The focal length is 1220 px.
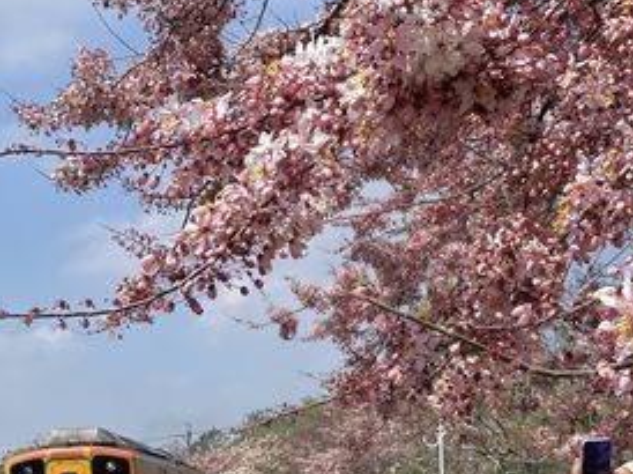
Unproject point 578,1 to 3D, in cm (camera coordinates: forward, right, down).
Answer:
(365, 75, -68)

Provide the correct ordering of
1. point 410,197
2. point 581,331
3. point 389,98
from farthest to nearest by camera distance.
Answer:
point 410,197 > point 581,331 > point 389,98

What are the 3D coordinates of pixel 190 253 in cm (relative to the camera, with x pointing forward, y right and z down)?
(311, -32, 4)

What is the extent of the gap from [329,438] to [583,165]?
2486 cm

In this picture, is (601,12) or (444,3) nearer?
(444,3)

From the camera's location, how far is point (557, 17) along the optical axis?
3.84m

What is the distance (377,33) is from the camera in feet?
9.95

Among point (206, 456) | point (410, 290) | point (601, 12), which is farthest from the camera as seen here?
point (206, 456)

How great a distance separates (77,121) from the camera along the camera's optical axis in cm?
713

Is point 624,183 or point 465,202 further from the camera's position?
point 465,202

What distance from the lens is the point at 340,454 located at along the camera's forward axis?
25.4 m

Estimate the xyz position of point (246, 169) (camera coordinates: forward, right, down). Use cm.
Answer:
(312, -18, -17)

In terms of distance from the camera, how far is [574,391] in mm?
11669

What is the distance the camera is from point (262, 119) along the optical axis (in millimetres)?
3229

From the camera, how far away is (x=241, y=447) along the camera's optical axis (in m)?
37.8

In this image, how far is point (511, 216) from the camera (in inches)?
181

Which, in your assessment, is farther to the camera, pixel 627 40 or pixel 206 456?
pixel 206 456

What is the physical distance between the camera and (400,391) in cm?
592

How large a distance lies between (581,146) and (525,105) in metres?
0.85

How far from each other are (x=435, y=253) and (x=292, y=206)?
7.10m

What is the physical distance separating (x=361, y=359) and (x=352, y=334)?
266 cm

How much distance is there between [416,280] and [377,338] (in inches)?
158

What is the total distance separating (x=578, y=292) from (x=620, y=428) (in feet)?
14.8
